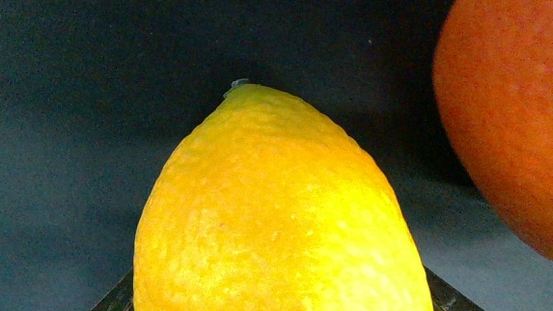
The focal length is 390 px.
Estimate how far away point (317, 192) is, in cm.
6.3
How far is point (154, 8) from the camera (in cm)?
10.9
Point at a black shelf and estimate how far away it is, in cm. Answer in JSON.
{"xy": [52, 88], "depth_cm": 11.0}
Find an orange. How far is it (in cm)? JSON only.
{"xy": [505, 88], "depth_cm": 6.8}
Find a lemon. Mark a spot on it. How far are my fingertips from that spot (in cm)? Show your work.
Where the fingertips would meet: pixel (274, 266), depth ~ 10.0 cm
Lemon: pixel (283, 252), depth ~ 5.9 cm
Forward = object depth - fingertip depth = 5.9 - 10.0 = -4.1 cm
Right of the fingertips ~ -0.2 cm
Down from the fingertips ~ -1.1 cm
Straight-line distance = sqrt(forward**2 + right**2 + down**2) = sqrt((-4.1)**2 + (-0.2)**2 + (-1.1)**2) = 4.2 cm
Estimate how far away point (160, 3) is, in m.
0.109
